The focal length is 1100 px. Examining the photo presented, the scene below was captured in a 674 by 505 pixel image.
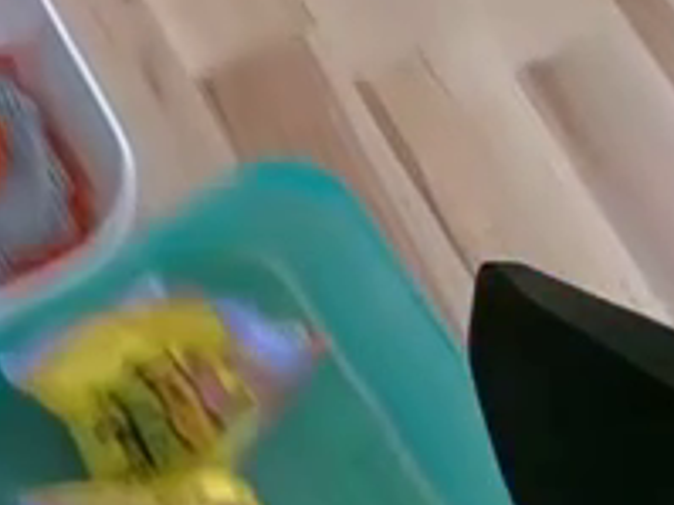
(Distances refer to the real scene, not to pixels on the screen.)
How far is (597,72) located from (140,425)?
0.184 metres

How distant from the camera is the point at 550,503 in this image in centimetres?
10.0

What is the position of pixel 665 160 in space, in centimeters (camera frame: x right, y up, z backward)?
(9.8, 2.9, -36.5)

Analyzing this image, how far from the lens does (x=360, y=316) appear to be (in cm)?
33.4

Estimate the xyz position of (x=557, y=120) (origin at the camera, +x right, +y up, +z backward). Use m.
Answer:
(0.066, 0.042, -0.360)

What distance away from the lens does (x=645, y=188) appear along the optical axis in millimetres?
361

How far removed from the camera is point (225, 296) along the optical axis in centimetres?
32.4

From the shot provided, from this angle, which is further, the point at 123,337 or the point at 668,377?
the point at 123,337

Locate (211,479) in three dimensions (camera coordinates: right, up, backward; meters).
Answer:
(-0.033, -0.058, -0.289)

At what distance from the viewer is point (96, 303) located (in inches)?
10.97

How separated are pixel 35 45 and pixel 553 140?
165 millimetres

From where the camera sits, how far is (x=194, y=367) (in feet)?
0.932

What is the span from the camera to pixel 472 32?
0.360 meters

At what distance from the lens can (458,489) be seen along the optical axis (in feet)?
1.087

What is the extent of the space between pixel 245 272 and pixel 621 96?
0.133 metres

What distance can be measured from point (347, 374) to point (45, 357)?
0.305ft

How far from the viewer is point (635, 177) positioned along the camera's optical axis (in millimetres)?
362

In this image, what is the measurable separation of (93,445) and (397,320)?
0.319 feet

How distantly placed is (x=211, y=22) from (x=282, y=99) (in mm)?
34
